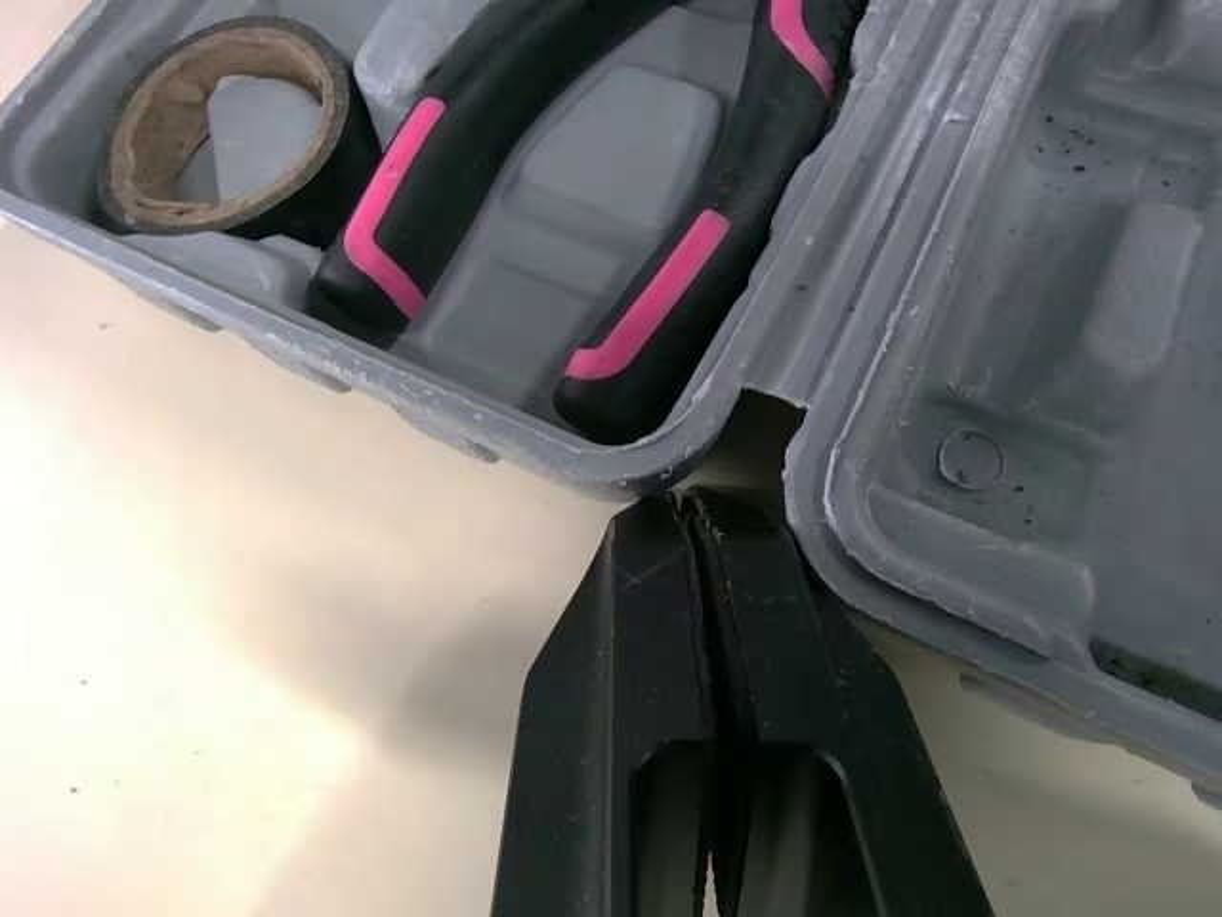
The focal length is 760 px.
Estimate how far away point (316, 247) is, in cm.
11.0
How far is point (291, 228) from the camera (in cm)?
10.8
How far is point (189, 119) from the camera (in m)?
0.118
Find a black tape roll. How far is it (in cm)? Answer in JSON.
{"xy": [159, 125], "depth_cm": 11.6}
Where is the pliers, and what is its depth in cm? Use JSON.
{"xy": [524, 48], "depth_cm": 10.5}
